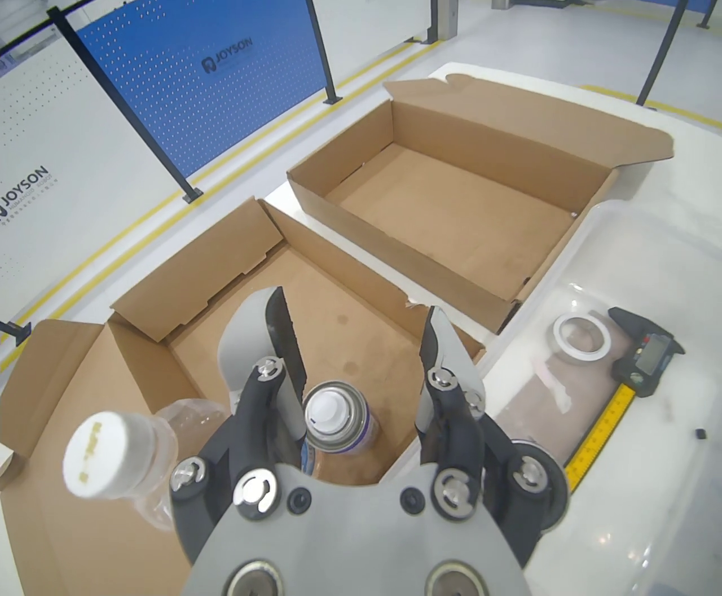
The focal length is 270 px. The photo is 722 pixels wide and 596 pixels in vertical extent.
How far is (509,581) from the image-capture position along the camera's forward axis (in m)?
0.04

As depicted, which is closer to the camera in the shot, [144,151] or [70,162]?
[70,162]

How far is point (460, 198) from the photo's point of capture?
1.191 feet

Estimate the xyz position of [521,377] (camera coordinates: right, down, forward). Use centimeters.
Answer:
(15.2, 6.1, 24.4)

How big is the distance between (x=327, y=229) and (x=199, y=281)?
178 millimetres

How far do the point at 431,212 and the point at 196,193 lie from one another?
82.91 inches

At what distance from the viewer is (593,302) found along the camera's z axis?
0.872ft

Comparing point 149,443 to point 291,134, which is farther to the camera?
point 291,134

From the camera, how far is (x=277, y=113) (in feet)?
6.83

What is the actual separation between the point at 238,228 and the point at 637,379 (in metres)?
0.43

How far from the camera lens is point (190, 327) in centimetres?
33.4

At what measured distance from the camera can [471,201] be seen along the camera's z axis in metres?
0.36

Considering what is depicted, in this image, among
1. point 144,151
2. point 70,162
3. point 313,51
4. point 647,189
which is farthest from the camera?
point 313,51

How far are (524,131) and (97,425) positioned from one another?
45.8cm

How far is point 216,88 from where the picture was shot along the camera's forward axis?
171.6 centimetres

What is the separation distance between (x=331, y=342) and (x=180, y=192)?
2.26m

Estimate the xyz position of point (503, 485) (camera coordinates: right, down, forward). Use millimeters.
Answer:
(38, 46, 68)

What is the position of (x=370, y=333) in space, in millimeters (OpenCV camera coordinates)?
(16, 25, 290)

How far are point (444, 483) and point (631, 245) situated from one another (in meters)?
0.28

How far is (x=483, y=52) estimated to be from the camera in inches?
87.43

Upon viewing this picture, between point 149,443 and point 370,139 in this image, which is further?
point 370,139

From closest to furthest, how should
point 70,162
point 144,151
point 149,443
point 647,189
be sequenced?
1. point 149,443
2. point 647,189
3. point 70,162
4. point 144,151

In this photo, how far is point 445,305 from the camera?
0.29 meters
